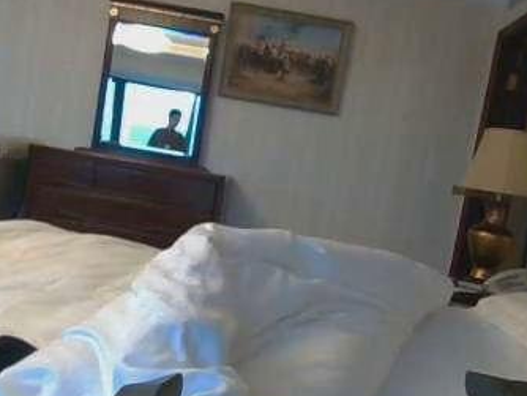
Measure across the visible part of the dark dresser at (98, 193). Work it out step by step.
Real span ~ 113.7 cm
Endpoints: (28, 182), (219, 213)
Span in pixels = sqrt((219 - 28)**2 + (213 - 182)**2) = 193 px
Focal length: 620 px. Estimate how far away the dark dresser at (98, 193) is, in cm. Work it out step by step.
Distance = focal length * real span / span in pixels = 620 * 113.7 / 193 = 365.3 cm
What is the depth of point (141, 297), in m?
0.659
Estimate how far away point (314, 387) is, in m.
0.815
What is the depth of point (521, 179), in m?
2.746
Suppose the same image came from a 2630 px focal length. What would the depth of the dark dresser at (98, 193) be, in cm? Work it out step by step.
Distance = focal length * real span / span in pixels = 2630 * 113.7 / 193 = 1549.4 cm
